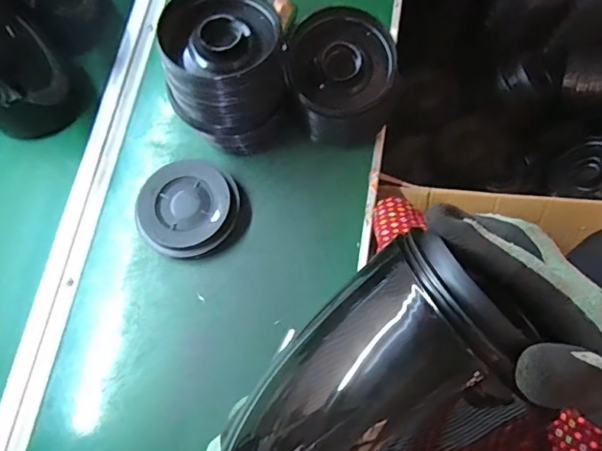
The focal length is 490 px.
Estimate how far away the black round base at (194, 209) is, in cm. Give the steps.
Endpoints: (134, 209), (240, 209)
Actual span ≈ 12.6 cm
Span in pixels = 240 - 134 = 106 px
Distance from the camera = focal length · actual span / span in pixels = 490 · 12.6 / 106 = 58.2 cm
